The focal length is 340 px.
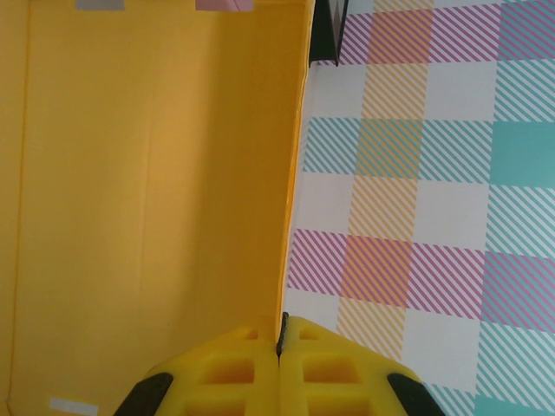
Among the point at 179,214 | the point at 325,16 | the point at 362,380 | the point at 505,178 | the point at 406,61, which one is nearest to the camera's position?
the point at 362,380

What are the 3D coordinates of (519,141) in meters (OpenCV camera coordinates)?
(0.321, -0.088, 0.439)

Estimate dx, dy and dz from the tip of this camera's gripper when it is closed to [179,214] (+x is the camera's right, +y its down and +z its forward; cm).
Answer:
(-3.6, -3.3, 3.4)

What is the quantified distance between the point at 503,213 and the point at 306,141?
283mm

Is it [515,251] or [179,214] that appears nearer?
[179,214]

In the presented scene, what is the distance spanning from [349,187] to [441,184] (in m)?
0.123

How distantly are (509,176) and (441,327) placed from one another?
0.701 feet

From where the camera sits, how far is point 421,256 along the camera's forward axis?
45.4 centimetres

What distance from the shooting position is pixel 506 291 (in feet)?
1.374

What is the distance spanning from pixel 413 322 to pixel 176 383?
0.450 meters

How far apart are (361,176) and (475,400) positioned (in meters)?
0.317

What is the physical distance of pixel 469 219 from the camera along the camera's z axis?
0.443 meters

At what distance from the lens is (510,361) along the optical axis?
40.7 cm

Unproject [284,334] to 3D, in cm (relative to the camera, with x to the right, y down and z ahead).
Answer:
(0.2, 2.9, 7.9)

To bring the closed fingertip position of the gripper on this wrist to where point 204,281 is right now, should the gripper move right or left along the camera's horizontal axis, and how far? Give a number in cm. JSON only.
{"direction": "left", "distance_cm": 2.7}

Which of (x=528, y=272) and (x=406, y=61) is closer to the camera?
(x=528, y=272)

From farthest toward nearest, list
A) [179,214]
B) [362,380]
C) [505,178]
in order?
[505,178], [179,214], [362,380]

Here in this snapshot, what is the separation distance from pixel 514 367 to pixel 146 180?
0.481 meters

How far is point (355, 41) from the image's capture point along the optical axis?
529 millimetres

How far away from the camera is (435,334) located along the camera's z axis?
43.5 centimetres

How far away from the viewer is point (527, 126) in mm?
439

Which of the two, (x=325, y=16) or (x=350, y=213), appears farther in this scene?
(x=350, y=213)

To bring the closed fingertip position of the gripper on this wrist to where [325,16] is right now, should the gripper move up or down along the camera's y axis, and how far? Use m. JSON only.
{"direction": "up", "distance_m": 0.265}

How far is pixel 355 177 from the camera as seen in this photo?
1.627 ft

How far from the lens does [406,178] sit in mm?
475

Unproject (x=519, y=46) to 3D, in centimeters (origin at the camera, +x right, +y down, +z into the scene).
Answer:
(33.3, -22.1, 45.8)

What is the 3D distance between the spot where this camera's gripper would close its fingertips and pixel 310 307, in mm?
411
